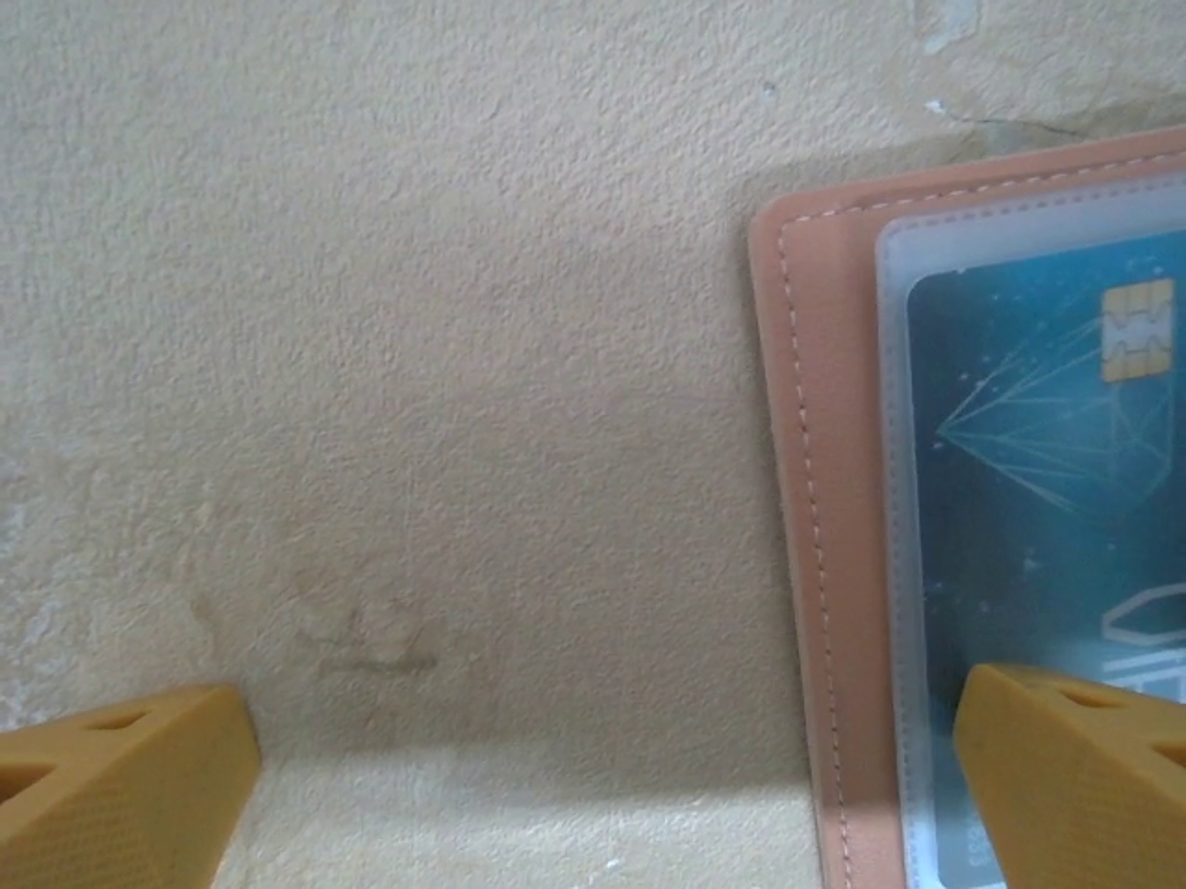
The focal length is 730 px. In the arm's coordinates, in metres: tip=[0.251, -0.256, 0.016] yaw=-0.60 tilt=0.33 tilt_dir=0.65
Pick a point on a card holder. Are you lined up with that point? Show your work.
Card holder: pixel (812, 241)
Spot straight below the gripper: (589, 692)
Offset right in the image ≈ 0.025 m
Offset up in the image ≈ 0.058 m
Image right, in the arm's axes = (cos(yaw), sin(yaw)) = (cos(-0.60), sin(-0.60)) = (0.825, -0.565)
Image up, in the arm's axes = (-sin(yaw), cos(yaw)) = (0.565, 0.825)
Move = offset right * image right + offset up * image up = 0.025 * (0.825, -0.565) + 0.058 * (0.565, 0.825) = (0.053, 0.034) m
Target = tip + move = (0.251, -0.256) + (0.053, 0.034) = (0.304, -0.222) m
Length of the move = sqrt(0.053^2 + 0.034^2) = 0.063 m
Lined up (within 0.02 m)? 0.063 >= 0.02, so no
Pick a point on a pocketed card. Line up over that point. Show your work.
Pocketed card: pixel (1034, 315)
Spot straight below the gripper: (589, 692)
Offset right in the image ≈ 0.050 m
Offset up in the image ≈ 0.050 m
Image right, in the arm's axes = (cos(yaw), sin(yaw)) = (cos(-0.60), sin(-0.60)) = (0.825, -0.565)
Image up, in the arm's axes = (-sin(yaw), cos(yaw)) = (0.565, 0.825)
Move = offset right * image right + offset up * image up = 0.050 * (0.825, -0.565) + 0.050 * (0.565, 0.825) = (0.070, 0.013) m
Target = tip + move = (0.251, -0.256) + (0.070, 0.013) = (0.321, -0.243) m
Length of the move = sqrt(0.070^2 + 0.013^2) = 0.071 m
Lined up to begin with (within 0.02 m)? 0.071 >= 0.02, so no
